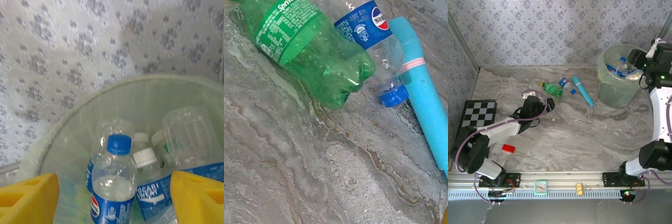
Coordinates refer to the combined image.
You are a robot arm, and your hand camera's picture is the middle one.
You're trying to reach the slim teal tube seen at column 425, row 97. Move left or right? Right
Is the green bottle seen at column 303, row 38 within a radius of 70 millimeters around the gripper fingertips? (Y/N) N
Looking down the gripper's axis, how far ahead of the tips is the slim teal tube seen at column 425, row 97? 0.236 meters
